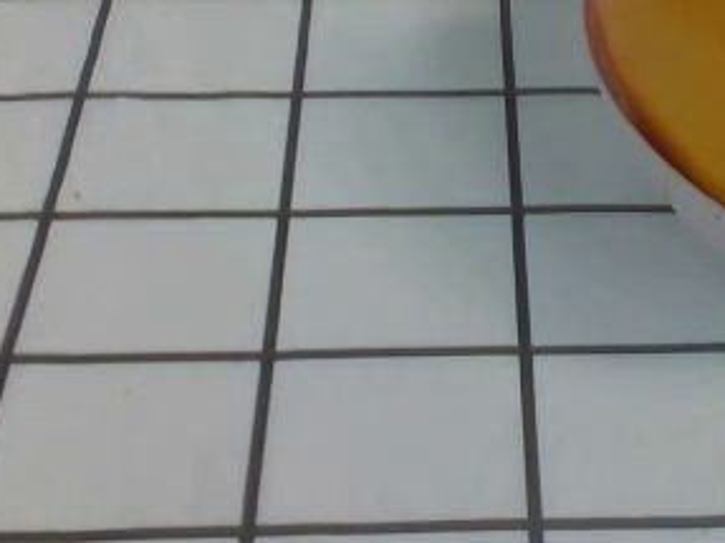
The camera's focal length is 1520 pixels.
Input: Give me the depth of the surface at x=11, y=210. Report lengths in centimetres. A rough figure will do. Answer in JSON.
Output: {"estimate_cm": 32}
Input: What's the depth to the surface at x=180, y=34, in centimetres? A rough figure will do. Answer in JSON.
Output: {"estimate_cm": 37}
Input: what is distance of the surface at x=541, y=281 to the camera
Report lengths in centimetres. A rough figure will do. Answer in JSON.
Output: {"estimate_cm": 30}
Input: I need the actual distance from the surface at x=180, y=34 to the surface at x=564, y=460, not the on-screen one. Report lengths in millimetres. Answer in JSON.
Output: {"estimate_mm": 155}
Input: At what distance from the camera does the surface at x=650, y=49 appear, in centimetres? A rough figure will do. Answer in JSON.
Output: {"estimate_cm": 29}
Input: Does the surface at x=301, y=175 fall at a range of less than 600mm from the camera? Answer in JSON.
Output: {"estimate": true}
